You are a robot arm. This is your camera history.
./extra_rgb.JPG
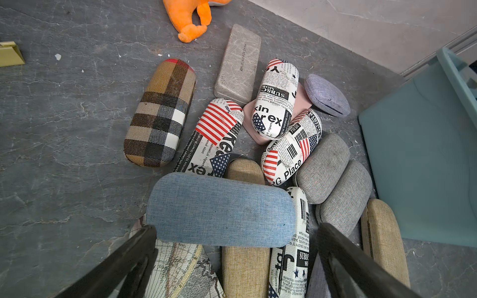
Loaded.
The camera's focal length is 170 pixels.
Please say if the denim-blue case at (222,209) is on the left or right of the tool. left
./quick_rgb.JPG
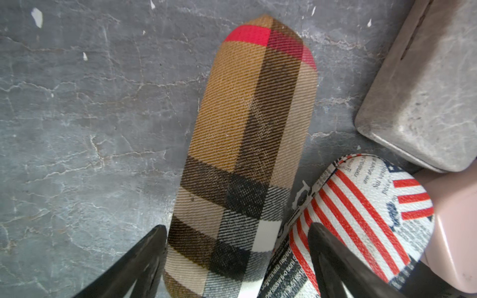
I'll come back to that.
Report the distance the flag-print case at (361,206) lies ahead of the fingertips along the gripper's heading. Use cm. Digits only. 0.6
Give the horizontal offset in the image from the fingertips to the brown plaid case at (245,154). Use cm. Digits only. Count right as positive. +0.4
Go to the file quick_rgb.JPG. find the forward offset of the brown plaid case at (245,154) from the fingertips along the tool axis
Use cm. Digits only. 0.6
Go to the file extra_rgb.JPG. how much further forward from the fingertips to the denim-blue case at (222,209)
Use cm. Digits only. 5.6
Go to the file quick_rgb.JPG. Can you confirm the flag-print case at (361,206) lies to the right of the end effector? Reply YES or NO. YES
